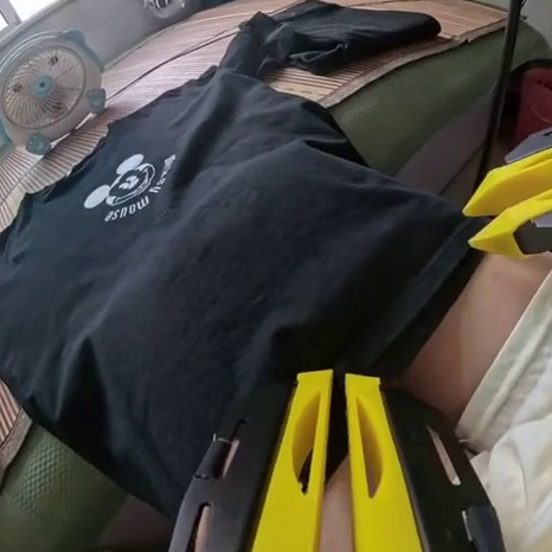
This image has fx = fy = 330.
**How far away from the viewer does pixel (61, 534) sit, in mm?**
333 millimetres

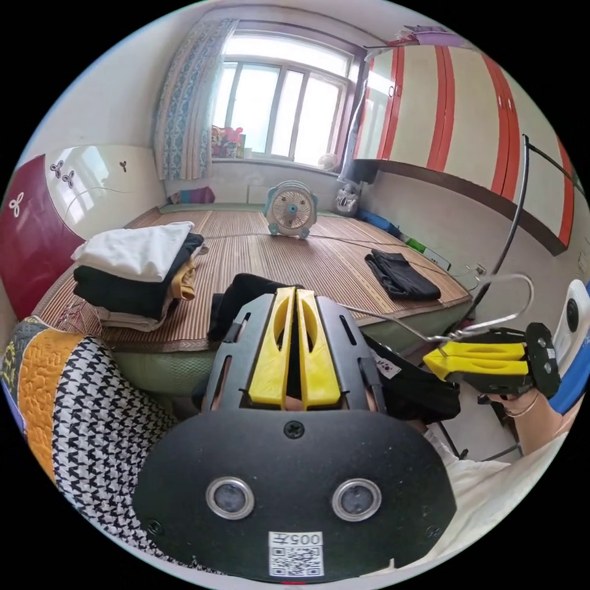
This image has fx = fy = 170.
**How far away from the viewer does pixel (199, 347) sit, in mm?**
415 millimetres

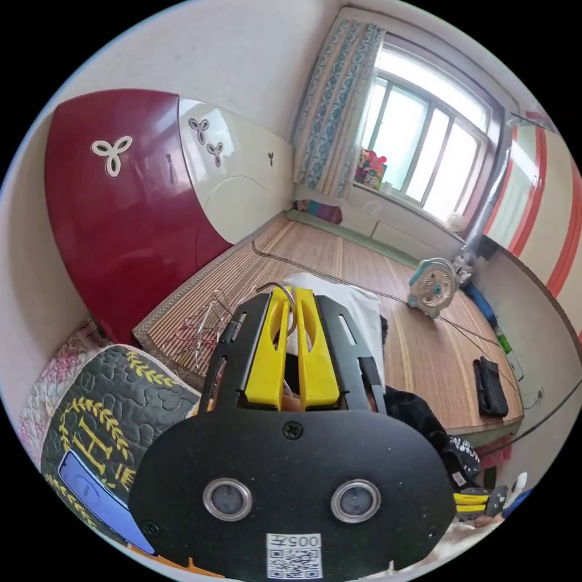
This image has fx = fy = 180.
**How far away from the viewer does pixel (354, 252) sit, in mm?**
1432 millimetres

